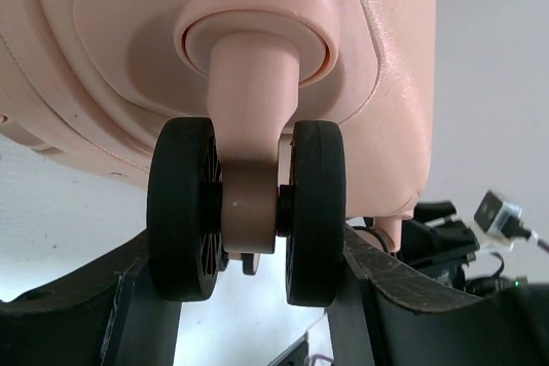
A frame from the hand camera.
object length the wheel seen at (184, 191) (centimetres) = 5.1
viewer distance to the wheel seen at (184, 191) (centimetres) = 10.3
